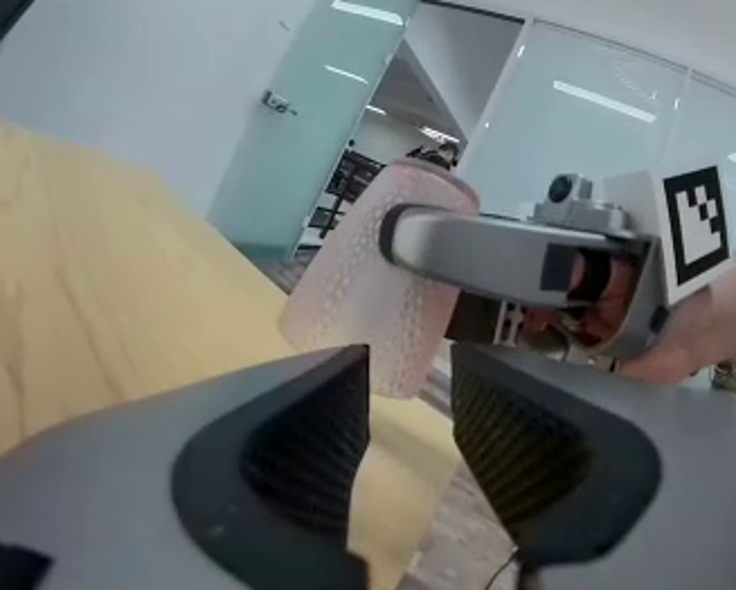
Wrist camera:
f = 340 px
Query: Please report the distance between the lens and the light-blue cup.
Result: No light-blue cup in view, so I can't say.
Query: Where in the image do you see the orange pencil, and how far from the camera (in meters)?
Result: This photo doesn't show any orange pencil.
Query: At which pixel can you see the cup, and how far away, in meters?
Result: <356, 298>, 0.14 m
Query: how far away is the spot at <199, 194> from the camera in this shot
Result: Looks like 1.67 m.
